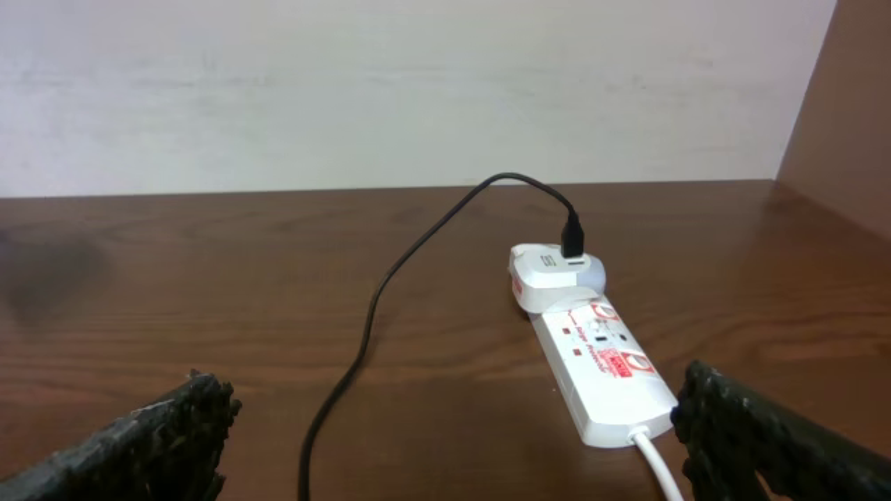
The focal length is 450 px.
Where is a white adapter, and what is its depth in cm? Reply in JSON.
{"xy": [620, 398], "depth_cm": 27.7}
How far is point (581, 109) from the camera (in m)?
0.597
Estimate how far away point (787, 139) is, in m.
0.646
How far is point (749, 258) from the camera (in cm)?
46.6
